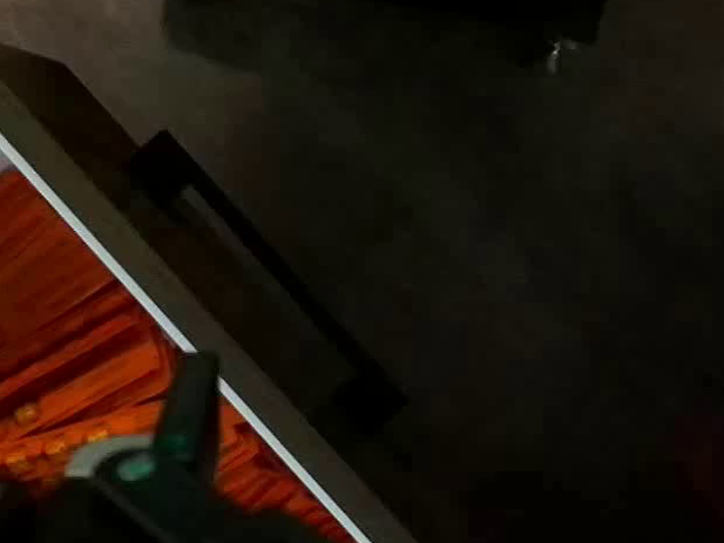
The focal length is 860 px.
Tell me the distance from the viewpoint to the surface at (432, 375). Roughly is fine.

1.27 m

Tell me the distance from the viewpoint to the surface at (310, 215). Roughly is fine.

1.25 m

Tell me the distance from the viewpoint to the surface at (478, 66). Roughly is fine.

1.21 m

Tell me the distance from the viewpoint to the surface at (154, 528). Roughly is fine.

0.10 m

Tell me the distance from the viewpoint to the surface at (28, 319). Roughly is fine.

0.54 m

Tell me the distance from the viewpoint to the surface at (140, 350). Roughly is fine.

0.53 m

